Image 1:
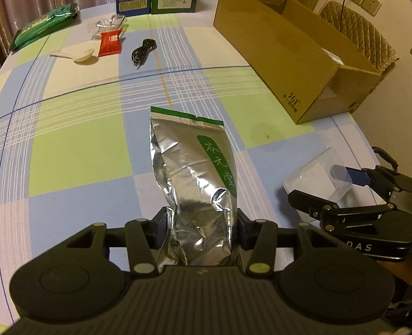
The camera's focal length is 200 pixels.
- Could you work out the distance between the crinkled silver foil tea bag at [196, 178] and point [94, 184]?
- Approx. 139 mm
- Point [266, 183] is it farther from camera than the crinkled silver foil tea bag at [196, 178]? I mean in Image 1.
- Yes
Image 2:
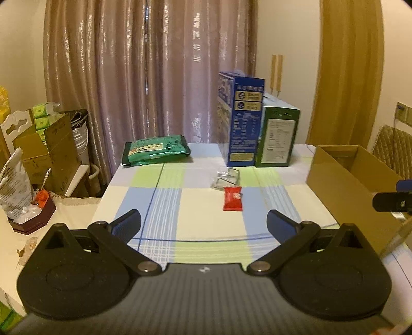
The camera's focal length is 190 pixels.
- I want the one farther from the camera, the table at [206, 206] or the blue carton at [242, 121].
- The blue carton
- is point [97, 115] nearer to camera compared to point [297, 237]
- No
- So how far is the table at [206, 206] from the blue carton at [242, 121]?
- Approx. 261 mm
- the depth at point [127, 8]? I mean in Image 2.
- Approx. 1000 mm
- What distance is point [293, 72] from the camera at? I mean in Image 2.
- Approx. 825 mm
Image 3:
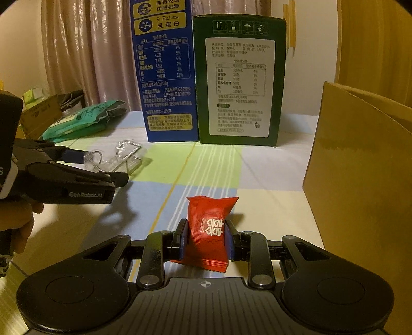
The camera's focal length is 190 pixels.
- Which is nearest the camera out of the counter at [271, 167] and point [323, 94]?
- Point [323, 94]
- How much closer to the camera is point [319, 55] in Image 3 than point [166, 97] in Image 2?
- 990 mm
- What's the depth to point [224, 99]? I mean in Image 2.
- Approx. 601 mm
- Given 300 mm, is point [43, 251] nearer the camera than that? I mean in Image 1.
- Yes
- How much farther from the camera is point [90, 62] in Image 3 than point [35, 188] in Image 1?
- 873 mm
